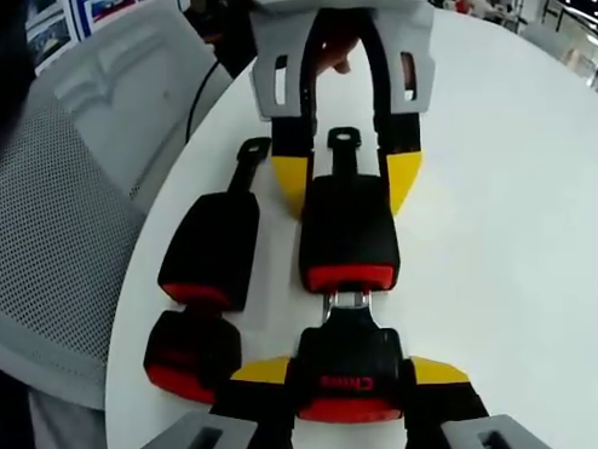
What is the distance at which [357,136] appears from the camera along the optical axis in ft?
0.652

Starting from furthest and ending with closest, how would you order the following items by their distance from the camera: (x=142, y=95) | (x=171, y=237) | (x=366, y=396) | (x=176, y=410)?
(x=142, y=95)
(x=171, y=237)
(x=176, y=410)
(x=366, y=396)

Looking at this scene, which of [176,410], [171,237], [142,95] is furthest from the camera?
[142,95]

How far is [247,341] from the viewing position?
0.137m

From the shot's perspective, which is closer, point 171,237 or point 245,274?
point 245,274

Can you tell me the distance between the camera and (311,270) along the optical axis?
12.9cm

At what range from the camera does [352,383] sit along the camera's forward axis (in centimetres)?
8.8

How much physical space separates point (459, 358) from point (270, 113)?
0.173 meters

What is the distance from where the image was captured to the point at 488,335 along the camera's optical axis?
112 millimetres

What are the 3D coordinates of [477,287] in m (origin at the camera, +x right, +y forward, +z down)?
(0.112, 0.131, 0.040)

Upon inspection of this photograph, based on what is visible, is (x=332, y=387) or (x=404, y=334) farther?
(x=404, y=334)

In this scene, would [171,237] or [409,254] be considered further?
[171,237]

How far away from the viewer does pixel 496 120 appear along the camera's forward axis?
23.0 centimetres

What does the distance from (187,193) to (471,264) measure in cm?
23.3

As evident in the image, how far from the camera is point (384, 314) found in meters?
0.134

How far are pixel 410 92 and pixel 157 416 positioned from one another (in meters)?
0.251

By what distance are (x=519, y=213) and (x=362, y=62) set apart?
0.324 metres

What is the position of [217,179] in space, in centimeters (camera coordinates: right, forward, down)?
(-7.3, 21.8, -4.0)

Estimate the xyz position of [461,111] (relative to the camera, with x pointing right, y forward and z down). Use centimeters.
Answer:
(18.8, 24.1, -14.0)

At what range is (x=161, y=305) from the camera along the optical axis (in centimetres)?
15.8

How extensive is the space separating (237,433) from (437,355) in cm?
11.5

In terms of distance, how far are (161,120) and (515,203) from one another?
6.130 ft

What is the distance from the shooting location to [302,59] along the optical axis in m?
0.111
